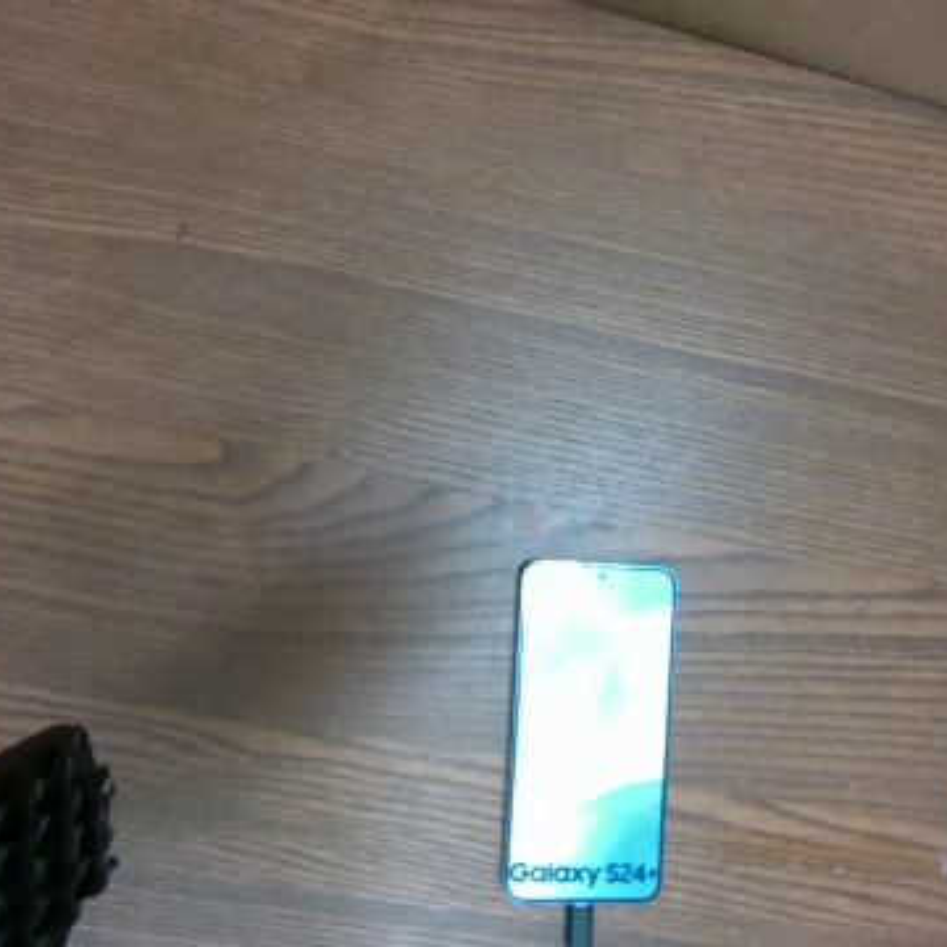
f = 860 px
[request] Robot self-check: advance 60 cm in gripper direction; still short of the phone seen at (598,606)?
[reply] no
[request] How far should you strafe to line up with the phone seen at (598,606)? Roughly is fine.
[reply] right by 4 cm
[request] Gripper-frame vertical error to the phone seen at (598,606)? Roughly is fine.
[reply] down by 16 cm
